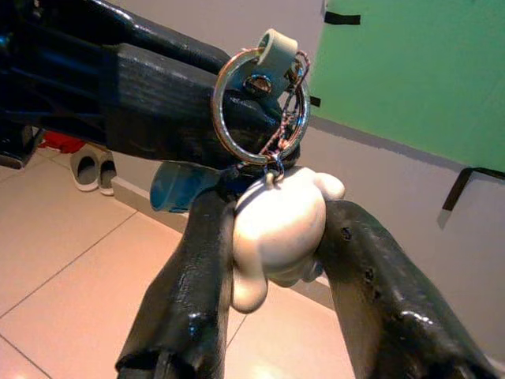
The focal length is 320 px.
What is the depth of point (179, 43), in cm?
8.7
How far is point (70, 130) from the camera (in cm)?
8.7
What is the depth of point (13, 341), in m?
0.80
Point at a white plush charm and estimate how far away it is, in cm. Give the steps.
Location: (281, 215)
Opposite edges: (254, 309), (300, 167)
Size in pixels = sqrt((300 - 254)**2 + (309 - 167)**2) = 149 px
True size ~ 4.2 cm
Depth = focal length * true size / size in pixels = 320 * 4.2 / 149 = 9.0 cm
